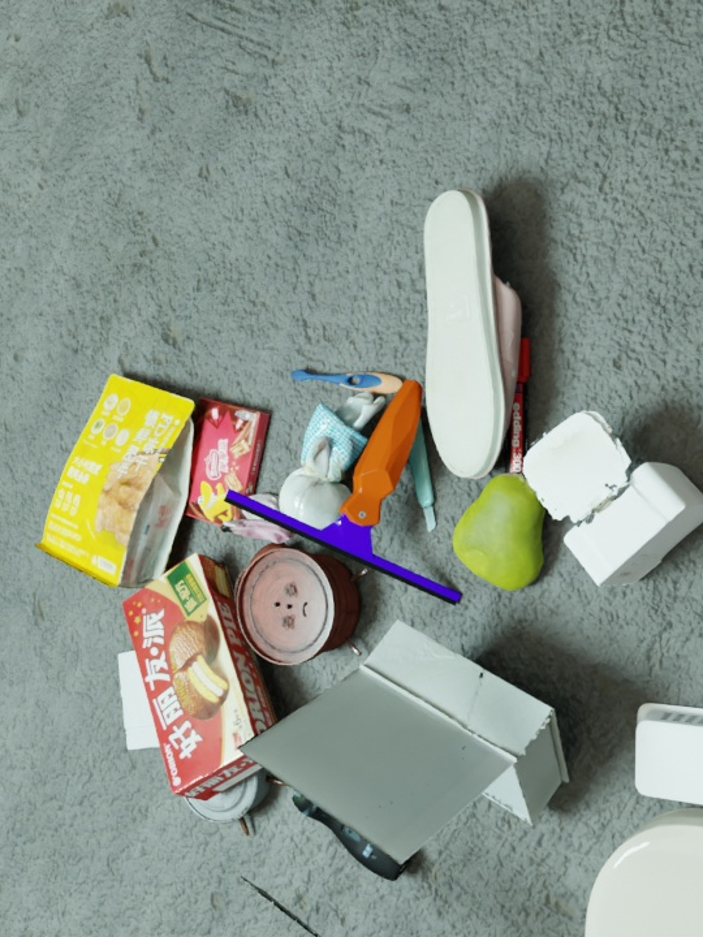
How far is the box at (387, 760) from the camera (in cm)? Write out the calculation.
Edges: (372, 648), (538, 817)
Physical span parallel to the image plane ≈ 19.6 cm
Span in pixels = √((538 − 372)² + (817 − 648)²) = 237 px
Focal length ≈ 1190 px
Distance from the camera = focal length × physical span ÷ span in pixels = 1190 × 19.6 ÷ 237 = 98.4 cm
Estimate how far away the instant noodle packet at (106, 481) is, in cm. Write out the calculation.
Edges: (157, 388), (93, 578)
Physical span parallel to the image plane ≈ 23.0 cm
Span in pixels = √((157 − 93)² + (578 − 388)²) = 200 px
Distance from the camera = focal length × physical span ÷ span in pixels = 1190 × 23.0 ÷ 200 = 136.8 cm
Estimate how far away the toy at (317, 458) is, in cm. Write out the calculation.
Edges: (380, 396), (267, 540)
Physical span parallel to the image plane ≈ 18.9 cm
Span in pixels = √((380 − 267)² + (540 − 396)²) = 183 px
Distance from the camera = focal length × physical span ÷ span in pixels = 1190 × 18.9 ÷ 183 = 122.9 cm
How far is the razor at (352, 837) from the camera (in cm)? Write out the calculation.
Edges: (291, 800), (400, 875)
Physical span parallel to the image plane ≈ 13.3 cm
Span in pixels = √((400 − 291)² + (875 − 800)²) = 132 px
Distance from the camera = focal length × physical span ÷ span in pixels = 1190 × 13.3 ÷ 132 = 119.9 cm
